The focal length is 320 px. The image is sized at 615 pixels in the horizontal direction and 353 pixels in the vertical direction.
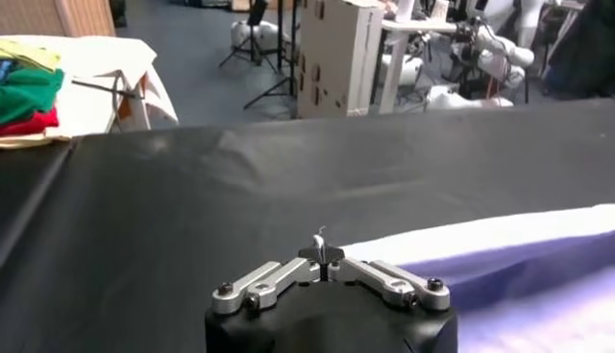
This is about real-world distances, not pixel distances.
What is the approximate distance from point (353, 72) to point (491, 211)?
39.98 inches

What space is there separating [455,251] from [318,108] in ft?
5.052

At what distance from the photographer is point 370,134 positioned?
0.546m

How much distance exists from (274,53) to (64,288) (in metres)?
3.473

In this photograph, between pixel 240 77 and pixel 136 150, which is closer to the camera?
pixel 136 150

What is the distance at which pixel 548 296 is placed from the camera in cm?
28.6

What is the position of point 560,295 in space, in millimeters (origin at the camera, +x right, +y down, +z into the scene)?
(233, 109, 287)

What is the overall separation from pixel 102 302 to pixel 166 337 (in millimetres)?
71

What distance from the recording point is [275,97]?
2.600 metres

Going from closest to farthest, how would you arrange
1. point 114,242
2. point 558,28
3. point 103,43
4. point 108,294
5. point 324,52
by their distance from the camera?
point 108,294 < point 114,242 < point 103,43 < point 324,52 < point 558,28

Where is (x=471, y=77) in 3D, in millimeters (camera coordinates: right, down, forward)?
(1170, -718, 2242)

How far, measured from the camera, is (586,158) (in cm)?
54.0

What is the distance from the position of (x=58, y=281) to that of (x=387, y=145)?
0.458 metres

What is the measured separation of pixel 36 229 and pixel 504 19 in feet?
7.442

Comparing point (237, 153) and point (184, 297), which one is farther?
point (237, 153)

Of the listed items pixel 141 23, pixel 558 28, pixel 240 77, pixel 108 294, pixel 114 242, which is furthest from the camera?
pixel 141 23

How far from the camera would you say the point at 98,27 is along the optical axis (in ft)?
6.190

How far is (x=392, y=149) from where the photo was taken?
0.515 m

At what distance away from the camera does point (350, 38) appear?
4.125 ft

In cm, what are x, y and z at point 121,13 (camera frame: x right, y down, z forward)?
(-239.6, -210.6, 402.2)

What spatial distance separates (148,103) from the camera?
3.324ft

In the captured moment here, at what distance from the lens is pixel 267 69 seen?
3.126 metres

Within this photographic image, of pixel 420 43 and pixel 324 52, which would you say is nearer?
pixel 324 52
